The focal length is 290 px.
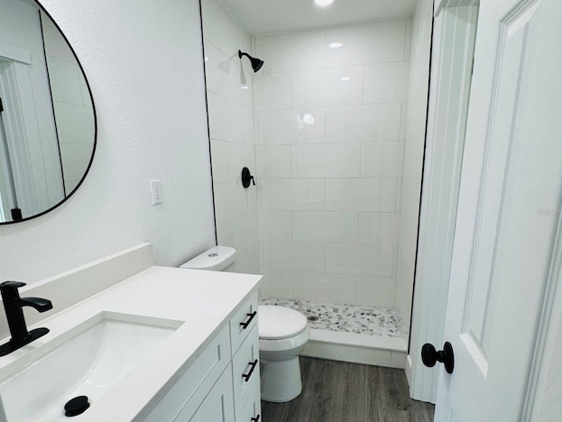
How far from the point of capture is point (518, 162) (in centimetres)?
47

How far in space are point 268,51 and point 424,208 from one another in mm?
1763

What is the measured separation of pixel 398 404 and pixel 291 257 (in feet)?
4.45

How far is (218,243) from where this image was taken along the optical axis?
6.46 feet

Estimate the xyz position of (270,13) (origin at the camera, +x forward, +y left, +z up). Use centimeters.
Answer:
(204, 8, 138)

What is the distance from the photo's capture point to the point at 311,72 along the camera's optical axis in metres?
2.33

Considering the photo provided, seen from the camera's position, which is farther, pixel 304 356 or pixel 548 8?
pixel 304 356

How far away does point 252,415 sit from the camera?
1.26 metres

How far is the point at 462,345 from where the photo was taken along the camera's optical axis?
665mm

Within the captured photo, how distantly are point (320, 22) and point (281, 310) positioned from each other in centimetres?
209

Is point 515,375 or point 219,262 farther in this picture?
point 219,262

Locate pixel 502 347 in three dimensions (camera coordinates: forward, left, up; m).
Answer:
(0.48, -0.37, -0.23)

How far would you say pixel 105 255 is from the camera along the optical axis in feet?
3.71

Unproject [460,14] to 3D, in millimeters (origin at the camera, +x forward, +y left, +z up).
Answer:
(1290, -803, 878)

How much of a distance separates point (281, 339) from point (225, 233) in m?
0.82

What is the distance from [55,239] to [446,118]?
1692mm

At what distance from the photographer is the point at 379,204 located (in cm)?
238

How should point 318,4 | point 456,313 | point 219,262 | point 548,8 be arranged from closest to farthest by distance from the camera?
point 548,8 < point 456,313 < point 219,262 < point 318,4

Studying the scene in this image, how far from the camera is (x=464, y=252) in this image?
2.26ft

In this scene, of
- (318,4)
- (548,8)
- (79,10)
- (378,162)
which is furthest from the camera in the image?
(378,162)

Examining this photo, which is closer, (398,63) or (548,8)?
(548,8)

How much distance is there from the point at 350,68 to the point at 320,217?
4.02 ft

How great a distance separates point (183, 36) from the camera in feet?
5.15
